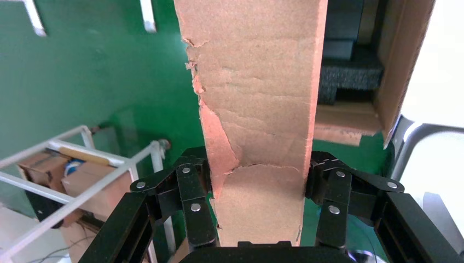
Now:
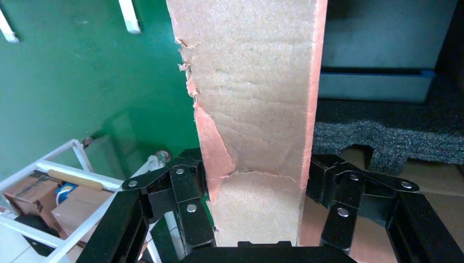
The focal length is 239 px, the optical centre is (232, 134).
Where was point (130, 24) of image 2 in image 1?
[148, 24]
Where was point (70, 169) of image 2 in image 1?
[80, 147]
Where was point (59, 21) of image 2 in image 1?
[85, 19]
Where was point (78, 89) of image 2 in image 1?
[92, 79]
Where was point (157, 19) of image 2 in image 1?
[171, 20]
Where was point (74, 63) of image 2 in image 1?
[92, 56]
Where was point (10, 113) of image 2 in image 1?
[23, 102]
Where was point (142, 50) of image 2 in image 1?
[155, 46]
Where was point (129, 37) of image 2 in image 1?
[144, 34]
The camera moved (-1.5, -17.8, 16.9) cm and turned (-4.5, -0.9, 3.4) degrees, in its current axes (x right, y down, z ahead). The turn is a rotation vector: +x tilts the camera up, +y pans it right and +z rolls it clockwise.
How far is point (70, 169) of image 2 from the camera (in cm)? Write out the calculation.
Match in image 1: (80, 147)
Lens distortion: small
Corrected for the turn = (80, 147) rotated by (4.5, 0.9, -3.4) degrees = (86, 137)
Disparity in y = 137 - 169 = -32 px
Pixels from centre = 137 - 134 = 3 px
Depth = (focal length * move down - pixels from centre * move ahead) / disparity = (239 * (-17.8) - 3 * 16.9) / (-32) = (-4254.2 - 50.7) / (-32) = -4304.9 / (-32) = 134.5 cm
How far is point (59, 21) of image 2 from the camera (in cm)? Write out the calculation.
Match in image 1: (85, 19)
Lens distortion: small
Corrected for the turn = (85, 19) rotated by (4.5, 0.9, -3.4) degrees = (77, 6)
Disparity in x = 77 - 59 = 18 px
Pixels from centre = 77 - 232 = -155 px
Depth = (focal length * move right - pixels from centre * move ahead) / disparity = (239 * (-1.5) - (-155) * 16.9) / 18 = (-358.5 - (-2619.5)) / 18 = 2261 / 18 = 125.6 cm
